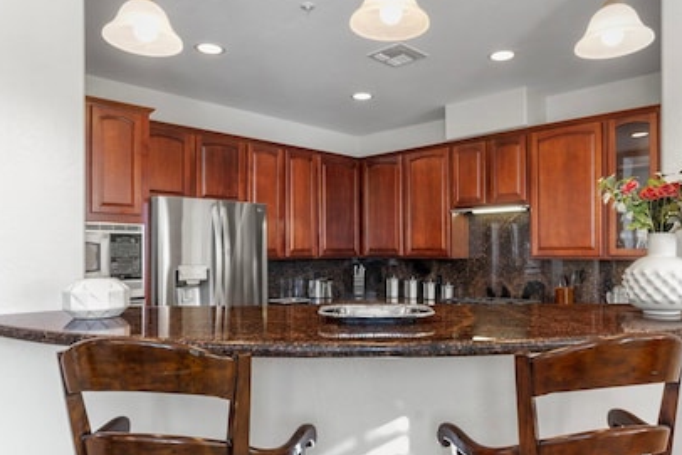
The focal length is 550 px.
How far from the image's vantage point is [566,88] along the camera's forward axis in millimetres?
4251

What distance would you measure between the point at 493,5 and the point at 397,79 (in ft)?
4.21

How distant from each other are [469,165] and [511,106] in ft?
1.88

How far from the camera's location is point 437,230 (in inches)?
190

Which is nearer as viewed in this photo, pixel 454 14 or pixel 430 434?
pixel 430 434

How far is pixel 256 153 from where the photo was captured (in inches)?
182

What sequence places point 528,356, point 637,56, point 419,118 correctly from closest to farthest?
point 528,356 < point 637,56 < point 419,118

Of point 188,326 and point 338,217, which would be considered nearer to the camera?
point 188,326

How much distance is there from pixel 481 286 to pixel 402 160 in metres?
1.35

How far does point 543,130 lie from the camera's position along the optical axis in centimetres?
409

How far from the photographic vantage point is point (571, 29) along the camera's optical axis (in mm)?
3139

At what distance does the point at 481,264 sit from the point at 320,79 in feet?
6.96

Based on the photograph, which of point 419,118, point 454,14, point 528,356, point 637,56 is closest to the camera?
point 528,356

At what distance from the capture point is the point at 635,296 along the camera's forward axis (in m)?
1.66

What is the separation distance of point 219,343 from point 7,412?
45.9 inches

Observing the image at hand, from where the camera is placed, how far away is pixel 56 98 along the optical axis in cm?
205

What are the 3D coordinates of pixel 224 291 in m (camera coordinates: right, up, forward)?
(-0.82, -0.45, 3.95)

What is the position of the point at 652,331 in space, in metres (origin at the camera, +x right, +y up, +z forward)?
(0.71, -0.24, 1.21)

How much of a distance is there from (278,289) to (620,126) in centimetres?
315

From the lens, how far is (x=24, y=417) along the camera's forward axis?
1.92m

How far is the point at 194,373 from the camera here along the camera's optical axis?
1.02 metres

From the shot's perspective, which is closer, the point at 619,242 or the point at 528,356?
the point at 528,356

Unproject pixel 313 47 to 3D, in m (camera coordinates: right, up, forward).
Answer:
(-0.17, 1.11, 3.46)
